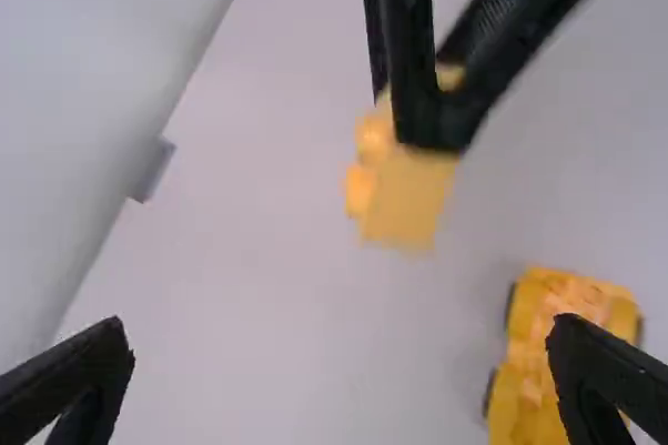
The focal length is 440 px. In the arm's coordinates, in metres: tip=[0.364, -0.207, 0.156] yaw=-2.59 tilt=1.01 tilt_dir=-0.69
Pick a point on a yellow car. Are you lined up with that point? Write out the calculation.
Yellow car: at (522, 414)
Going straight down, the gripper lands at: (497, 377)
Error right in the image ≈ 0.013 m
Error up in the image ≈ -0.019 m
Image right, in the arm's axes = (cos(yaw), sin(yaw)) = (cos(-2.59), sin(-2.59)) = (-0.852, -0.524)
Image up, in the arm's axes = (-sin(yaw), cos(yaw)) = (0.524, -0.852)
Move = error right × image right + error up × image up = 0.013 × (-0.852, -0.524) + (-0.019) × (0.524, -0.852) = (-0.021, 0.009) m
Target = tip + move = (0.364, -0.207) + (-0.021, 0.009) = (0.343, -0.198) m
Length of the move = √((-0.021)² + 0.009²) = 0.023 m
Lined up (within 0.02 m)? 0.023 ≥ 0.02, so no
